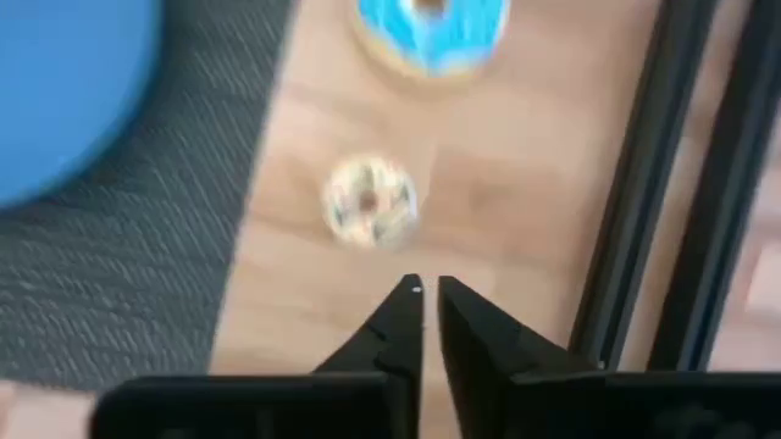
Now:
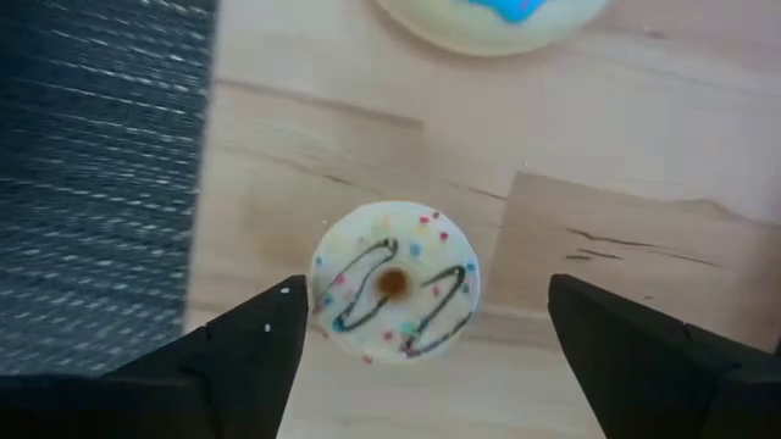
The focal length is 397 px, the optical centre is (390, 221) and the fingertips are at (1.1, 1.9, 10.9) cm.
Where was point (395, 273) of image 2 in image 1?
[369, 193]
